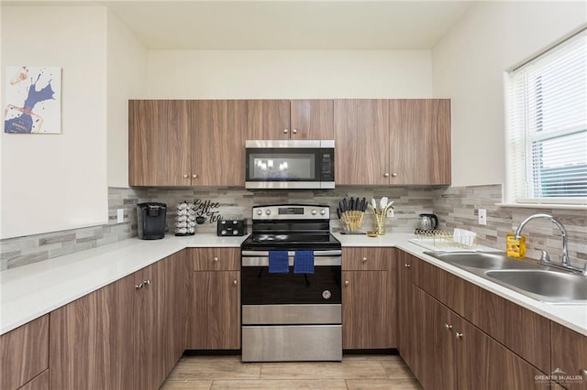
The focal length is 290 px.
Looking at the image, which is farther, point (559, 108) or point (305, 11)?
point (305, 11)

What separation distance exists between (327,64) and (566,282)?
243 cm

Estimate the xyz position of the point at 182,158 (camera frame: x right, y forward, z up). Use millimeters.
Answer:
(-968, 2488, 315)

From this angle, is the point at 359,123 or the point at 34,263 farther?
the point at 359,123

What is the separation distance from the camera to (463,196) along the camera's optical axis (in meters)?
2.29

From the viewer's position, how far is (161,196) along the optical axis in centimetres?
280

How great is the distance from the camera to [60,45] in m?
2.14

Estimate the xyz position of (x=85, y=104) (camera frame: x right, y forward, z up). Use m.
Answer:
(-1.55, 2.14, 0.68)

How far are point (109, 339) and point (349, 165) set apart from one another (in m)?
2.01

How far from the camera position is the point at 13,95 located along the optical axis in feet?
6.76

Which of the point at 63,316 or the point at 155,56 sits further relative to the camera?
the point at 155,56

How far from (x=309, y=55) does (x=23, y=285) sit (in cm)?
269

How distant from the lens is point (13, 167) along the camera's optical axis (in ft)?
6.81

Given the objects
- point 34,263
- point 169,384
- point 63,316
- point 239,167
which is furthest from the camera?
point 239,167

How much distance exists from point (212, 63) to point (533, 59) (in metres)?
2.50

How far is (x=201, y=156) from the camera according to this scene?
2.49m

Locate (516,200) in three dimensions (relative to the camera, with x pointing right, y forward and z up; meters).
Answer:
(1.37, 1.76, -0.03)

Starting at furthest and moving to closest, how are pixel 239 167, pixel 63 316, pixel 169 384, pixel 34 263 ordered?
pixel 239 167 → pixel 169 384 → pixel 34 263 → pixel 63 316

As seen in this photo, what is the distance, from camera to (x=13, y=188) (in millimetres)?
2068

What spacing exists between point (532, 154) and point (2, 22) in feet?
12.3

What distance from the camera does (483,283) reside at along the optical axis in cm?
117

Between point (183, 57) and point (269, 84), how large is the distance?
875mm

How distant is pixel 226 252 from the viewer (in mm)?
2201
